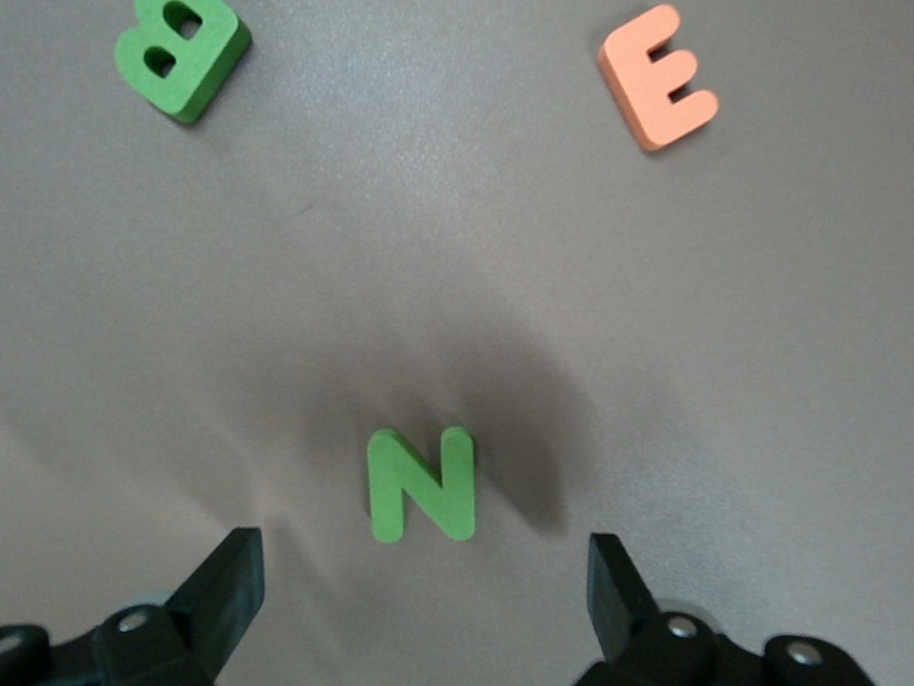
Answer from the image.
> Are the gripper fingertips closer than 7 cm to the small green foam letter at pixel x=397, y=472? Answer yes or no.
yes
